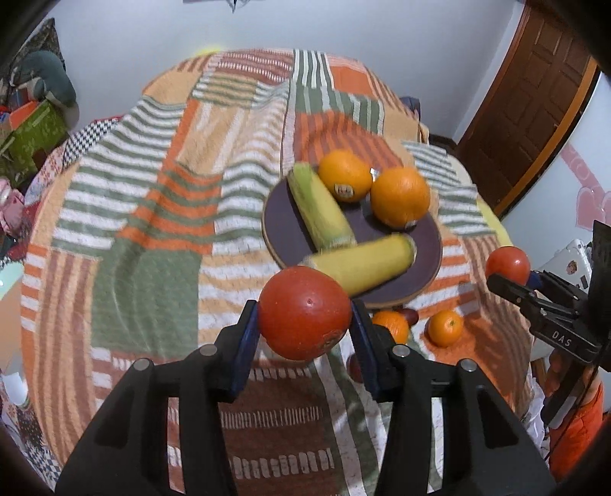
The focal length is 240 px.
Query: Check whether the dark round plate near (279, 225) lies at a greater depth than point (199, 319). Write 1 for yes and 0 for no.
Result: 1
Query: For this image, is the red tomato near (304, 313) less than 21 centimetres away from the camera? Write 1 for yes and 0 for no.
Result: 1
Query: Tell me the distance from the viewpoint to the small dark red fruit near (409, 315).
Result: 18.1 centimetres.
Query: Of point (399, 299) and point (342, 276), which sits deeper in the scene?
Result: Point (399, 299).
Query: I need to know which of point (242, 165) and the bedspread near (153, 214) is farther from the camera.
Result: Point (242, 165).
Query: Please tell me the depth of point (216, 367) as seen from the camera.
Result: 7.0 centimetres.
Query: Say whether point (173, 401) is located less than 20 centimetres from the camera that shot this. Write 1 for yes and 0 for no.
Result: 1
